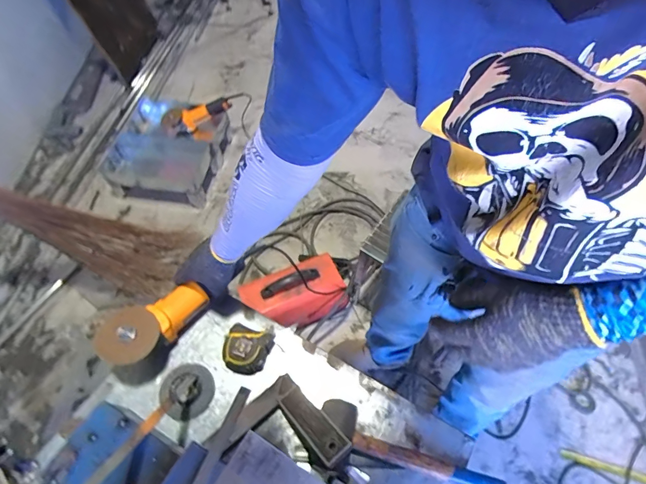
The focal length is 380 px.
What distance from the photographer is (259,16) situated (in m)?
2.241

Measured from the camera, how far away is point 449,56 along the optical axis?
0.830 feet

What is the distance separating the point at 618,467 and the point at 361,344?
78.9 cm

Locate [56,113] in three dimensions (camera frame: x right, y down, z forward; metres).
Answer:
(-1.271, -0.610, 1.798)

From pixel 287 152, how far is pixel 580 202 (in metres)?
0.266

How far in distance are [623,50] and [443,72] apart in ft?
0.340

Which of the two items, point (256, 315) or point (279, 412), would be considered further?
point (256, 315)

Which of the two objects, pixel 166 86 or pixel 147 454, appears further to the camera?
pixel 166 86

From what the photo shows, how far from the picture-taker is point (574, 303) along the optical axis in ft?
1.179

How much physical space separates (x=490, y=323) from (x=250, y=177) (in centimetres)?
32.6

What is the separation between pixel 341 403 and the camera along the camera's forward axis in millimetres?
620

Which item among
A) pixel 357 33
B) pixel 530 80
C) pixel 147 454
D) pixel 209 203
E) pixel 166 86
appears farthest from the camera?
pixel 166 86

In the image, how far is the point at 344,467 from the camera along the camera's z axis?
1.965 ft

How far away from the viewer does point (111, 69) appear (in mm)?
2069

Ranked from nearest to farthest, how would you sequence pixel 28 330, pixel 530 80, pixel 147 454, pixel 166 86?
1. pixel 530 80
2. pixel 147 454
3. pixel 28 330
4. pixel 166 86

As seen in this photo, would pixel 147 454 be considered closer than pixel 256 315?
Yes

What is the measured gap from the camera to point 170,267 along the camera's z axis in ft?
4.646

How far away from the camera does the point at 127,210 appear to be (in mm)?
1525

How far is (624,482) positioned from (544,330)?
3.550ft

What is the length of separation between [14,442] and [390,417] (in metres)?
1.089

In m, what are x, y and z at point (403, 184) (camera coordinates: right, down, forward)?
(0.343, -0.246, 1.615)

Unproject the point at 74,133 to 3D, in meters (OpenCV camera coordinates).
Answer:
(-1.178, -0.513, 1.791)

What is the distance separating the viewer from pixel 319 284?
45.05 inches
